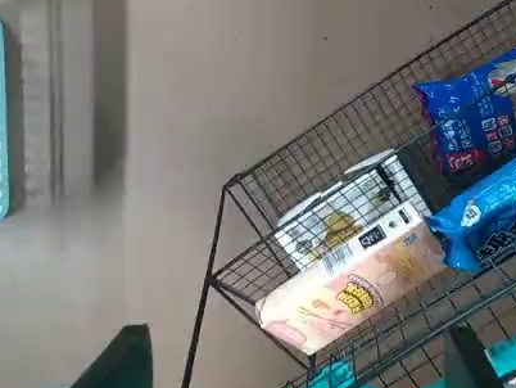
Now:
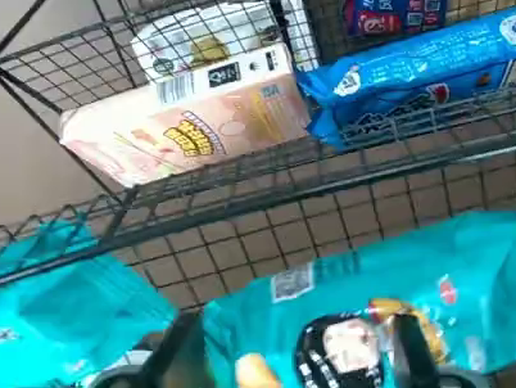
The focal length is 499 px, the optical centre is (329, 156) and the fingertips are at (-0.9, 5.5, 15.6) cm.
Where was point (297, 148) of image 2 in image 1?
[439, 282]
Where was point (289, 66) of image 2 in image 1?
[419, 215]
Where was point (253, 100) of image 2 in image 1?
[399, 251]
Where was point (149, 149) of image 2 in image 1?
[325, 315]
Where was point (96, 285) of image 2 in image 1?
out of view
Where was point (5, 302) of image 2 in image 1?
out of view
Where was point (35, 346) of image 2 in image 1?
out of view
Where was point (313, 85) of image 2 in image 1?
[442, 225]
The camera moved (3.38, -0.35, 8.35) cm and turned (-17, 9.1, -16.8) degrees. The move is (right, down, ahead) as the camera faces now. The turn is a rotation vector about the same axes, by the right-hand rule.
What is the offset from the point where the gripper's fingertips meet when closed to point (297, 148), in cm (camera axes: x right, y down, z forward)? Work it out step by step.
In image 1: (439, 282)
Lens distortion: small
With the camera's turn undone = (439, 282) rotated by (17, -9.1, 16.8) degrees = (339, 146)
Disparity in x = 339 - 297 = 42 px
Pixels from centre = 339 - 329 = 10 px
Depth = (focal length · move right - pixels from centre · move ahead) / disparity = (499 · 3.38 - 10 · 8.35) / 42 = (1686.62 - 83.5) / 42 = 1603.12 / 42 = 38.2 cm
Right of the camera = (x - centre x) · depth / focal length = (297 - 329) · 38.2 / 499 = -2.4 cm
Down from the camera = (y - centre y) · depth / focal length = (148 - 156) · 38.2 / 499 = -0.6 cm
Offset = (right, down, depth) - fingertips = (-2.4, -0.6, 38.2) - (-0.9, 5.5, 15.6) = (-1.5, -6.1, 22.6) cm
Between the fingers? no
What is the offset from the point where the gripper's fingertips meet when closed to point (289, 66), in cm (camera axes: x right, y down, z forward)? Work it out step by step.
In image 1: (419, 215)
Lens distortion: small
With the camera's turn undone = (419, 215) rotated by (17, -9.1, 16.8) degrees = (341, 80)
Disparity in x = 341 - 289 = 52 px
Pixels from centre = 341 - 329 = 12 px
Depth = (focal length · move right - pixels from centre · move ahead) / disparity = (499 · 3.38 - 12 · 8.35) / 52 = (1686.62 - 100.2) / 52 = 1586.42 / 52 = 30.5 cm
Right of the camera = (x - centre x) · depth / focal length = (289 - 329) · 30.5 / 499 = -2.4 cm
Down from the camera = (y - centre y) · depth / focal length = (66 - 156) · 30.5 / 499 = -5.5 cm
Offset = (right, down, depth) - fingertips = (-2.4, -5.5, 30.5) - (-0.9, 5.5, 15.6) = (-1.5, -11.0, 14.9) cm
Between the fingers? no
